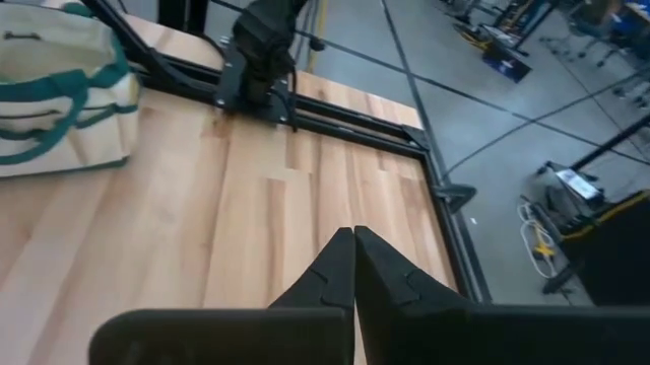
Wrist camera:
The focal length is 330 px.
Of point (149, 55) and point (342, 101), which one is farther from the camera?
Point (342, 101)
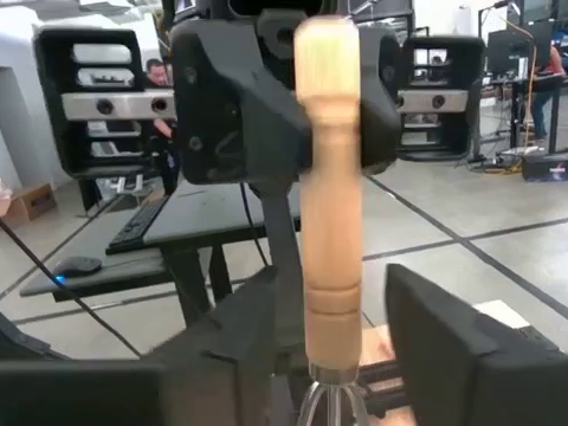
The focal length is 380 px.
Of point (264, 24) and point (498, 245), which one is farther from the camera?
Point (498, 245)
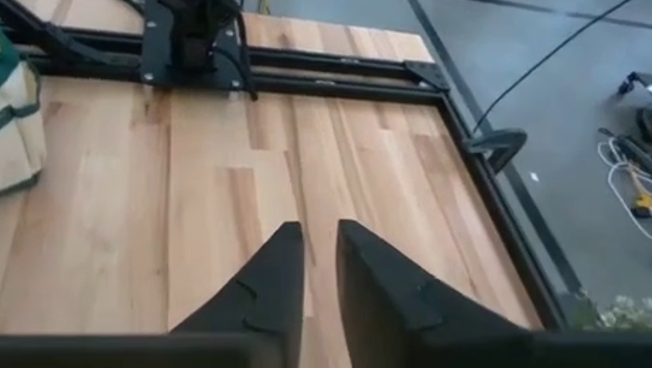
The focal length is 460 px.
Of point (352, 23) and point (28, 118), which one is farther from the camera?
Point (352, 23)
